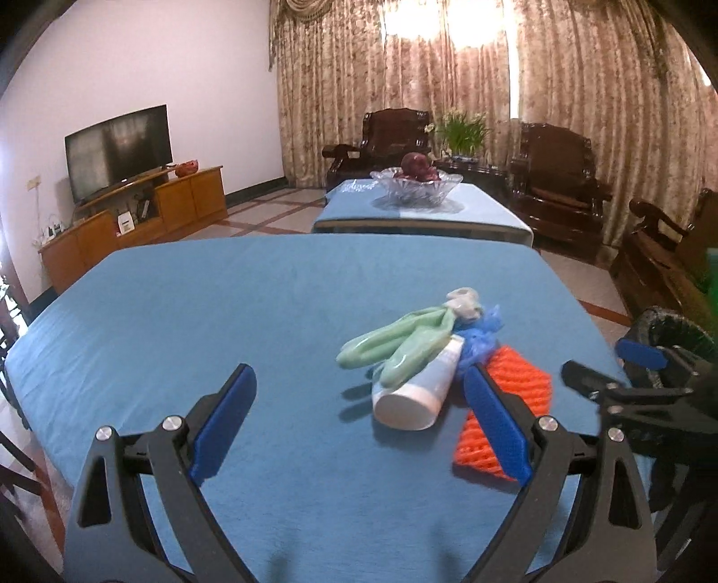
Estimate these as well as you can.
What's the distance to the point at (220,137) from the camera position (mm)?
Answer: 2630 mm.
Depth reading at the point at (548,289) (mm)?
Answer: 377 mm.
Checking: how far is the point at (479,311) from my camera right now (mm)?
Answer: 264 mm.
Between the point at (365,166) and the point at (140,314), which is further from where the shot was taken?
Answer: The point at (365,166).
